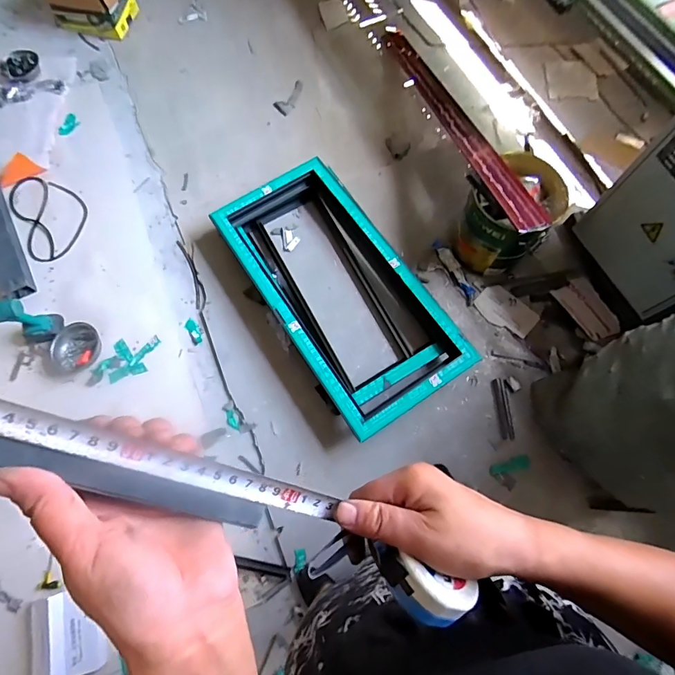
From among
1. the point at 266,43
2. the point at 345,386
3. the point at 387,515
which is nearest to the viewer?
the point at 387,515

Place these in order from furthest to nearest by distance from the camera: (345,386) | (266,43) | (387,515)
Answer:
(266,43)
(345,386)
(387,515)

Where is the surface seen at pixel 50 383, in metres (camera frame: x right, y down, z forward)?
(-1.057, 0.170, 1.498)

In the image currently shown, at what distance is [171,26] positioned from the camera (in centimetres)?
207.4

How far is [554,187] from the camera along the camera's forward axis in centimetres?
134.8

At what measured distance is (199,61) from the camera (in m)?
2.007

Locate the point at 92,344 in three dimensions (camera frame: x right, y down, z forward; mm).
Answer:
(-899, 27, 1489)

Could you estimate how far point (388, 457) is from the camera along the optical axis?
142.1 cm

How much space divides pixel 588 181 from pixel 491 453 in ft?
4.123

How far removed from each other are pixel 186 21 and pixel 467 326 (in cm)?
208.6

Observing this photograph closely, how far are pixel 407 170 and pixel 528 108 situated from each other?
25.58 inches

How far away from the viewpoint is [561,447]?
51.81 inches

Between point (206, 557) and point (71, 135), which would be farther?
point (71, 135)

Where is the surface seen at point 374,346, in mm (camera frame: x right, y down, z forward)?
(137, 32, 1506)

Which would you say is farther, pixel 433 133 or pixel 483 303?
pixel 433 133

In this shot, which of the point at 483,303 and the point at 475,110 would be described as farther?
the point at 475,110

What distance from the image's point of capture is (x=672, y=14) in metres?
1.032

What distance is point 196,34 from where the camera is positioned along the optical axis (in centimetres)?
207.1

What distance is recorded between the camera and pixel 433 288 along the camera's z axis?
5.256 feet

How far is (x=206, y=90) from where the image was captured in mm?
1948

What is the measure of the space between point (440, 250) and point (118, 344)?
4.233ft

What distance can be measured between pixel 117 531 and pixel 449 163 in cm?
193.5

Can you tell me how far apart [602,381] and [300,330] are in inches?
34.86
